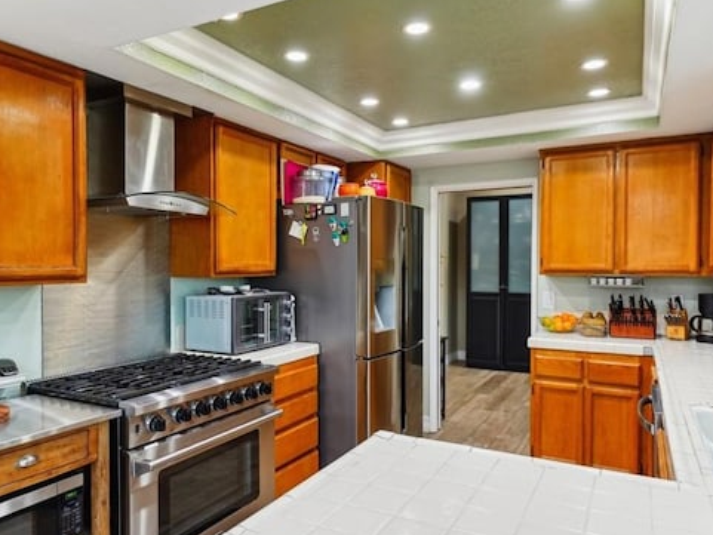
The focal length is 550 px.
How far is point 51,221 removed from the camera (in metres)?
2.16

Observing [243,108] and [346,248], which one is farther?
[346,248]

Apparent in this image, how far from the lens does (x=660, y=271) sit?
3689mm

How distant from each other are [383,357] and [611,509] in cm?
258

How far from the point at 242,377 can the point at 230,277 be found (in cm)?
84

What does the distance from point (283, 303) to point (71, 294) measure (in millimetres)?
1256

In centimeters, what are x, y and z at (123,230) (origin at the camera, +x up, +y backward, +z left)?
(19, -283, 122)

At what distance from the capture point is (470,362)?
754 cm

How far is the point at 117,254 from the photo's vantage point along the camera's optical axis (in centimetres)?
280

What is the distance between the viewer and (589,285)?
163 inches

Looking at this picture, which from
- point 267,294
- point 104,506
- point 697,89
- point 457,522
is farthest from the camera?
point 267,294

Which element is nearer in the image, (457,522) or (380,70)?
(457,522)

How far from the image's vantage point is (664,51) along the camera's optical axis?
2.27m

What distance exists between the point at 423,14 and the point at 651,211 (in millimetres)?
2299

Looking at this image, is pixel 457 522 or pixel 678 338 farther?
pixel 678 338

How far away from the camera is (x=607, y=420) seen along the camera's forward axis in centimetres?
345

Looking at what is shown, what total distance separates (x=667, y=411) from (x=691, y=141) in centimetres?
238

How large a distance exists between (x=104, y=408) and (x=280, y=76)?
1897 mm

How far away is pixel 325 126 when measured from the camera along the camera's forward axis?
356 centimetres

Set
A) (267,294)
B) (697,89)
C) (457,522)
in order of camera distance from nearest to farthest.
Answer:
(457,522) < (697,89) < (267,294)

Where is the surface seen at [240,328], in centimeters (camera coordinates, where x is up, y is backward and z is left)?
(-35, -311, 66)

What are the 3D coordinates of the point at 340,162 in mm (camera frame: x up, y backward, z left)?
(825, -4338, 132)

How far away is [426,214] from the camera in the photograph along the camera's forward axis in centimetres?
476
